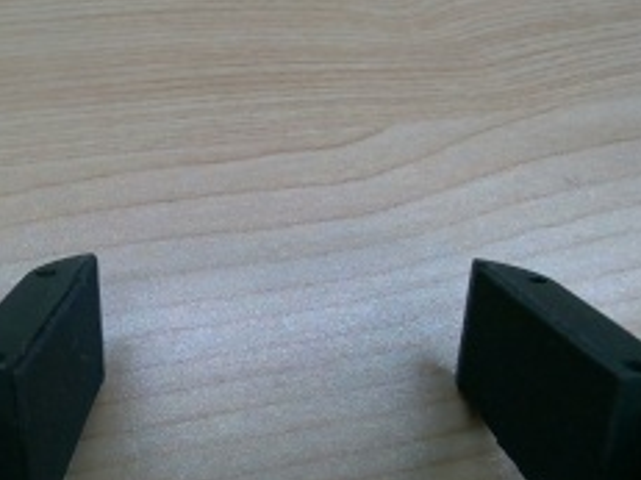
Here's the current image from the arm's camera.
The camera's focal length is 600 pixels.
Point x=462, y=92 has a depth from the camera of 0.15 meters.
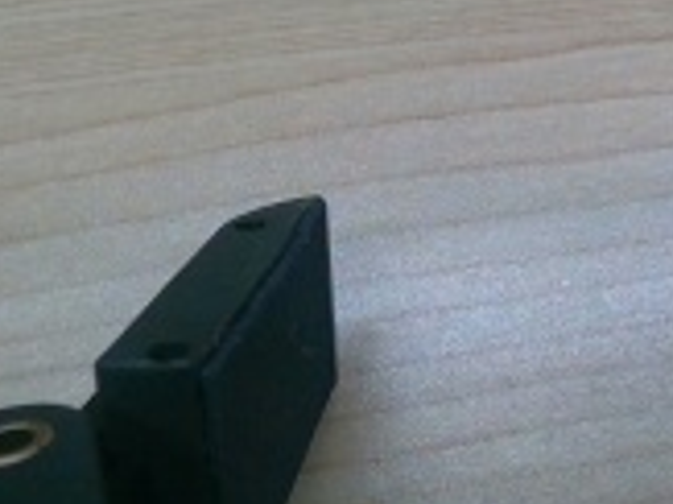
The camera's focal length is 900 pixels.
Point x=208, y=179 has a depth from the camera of 0.13 meters.
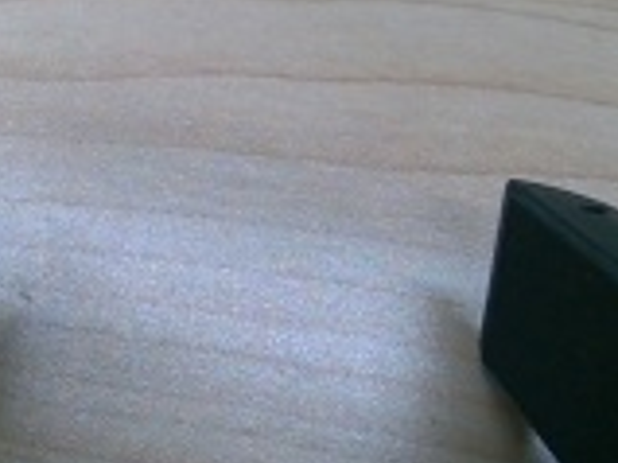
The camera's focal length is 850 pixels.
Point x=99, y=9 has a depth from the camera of 0.13 meters.
